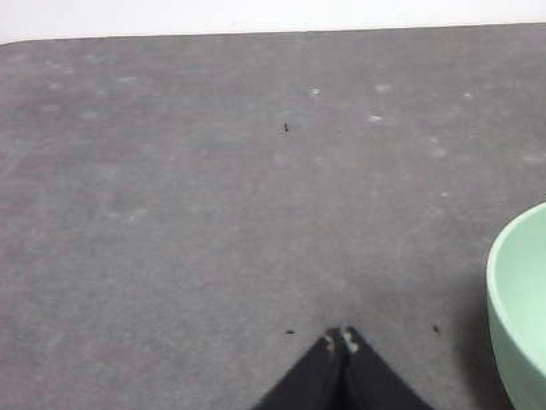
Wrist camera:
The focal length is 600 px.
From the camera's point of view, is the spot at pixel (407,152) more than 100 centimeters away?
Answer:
nope
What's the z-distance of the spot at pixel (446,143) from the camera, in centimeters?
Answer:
Roughly 47.6 centimeters from the viewpoint.
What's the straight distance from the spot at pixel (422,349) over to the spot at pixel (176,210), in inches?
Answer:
~7.8 inches
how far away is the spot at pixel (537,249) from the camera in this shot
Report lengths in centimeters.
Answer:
It's about 25.0 centimeters away.
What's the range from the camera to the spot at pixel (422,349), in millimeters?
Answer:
That's 287 millimeters.
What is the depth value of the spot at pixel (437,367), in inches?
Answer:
I'd say 10.9 inches.
